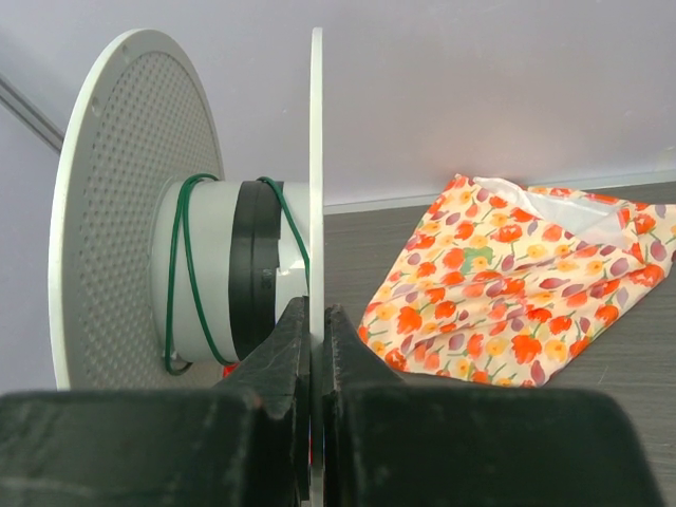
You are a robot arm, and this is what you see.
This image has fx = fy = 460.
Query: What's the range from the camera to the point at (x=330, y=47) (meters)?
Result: Approximately 0.665 m
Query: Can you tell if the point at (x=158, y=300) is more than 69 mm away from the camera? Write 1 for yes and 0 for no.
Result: 1
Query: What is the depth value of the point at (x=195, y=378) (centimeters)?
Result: Approximately 19.7 cm
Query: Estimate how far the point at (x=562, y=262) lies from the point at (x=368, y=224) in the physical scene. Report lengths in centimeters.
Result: Approximately 35.3 cm
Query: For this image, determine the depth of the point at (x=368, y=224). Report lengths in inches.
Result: Approximately 34.7 in
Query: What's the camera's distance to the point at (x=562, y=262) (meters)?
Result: Approximately 0.655 m
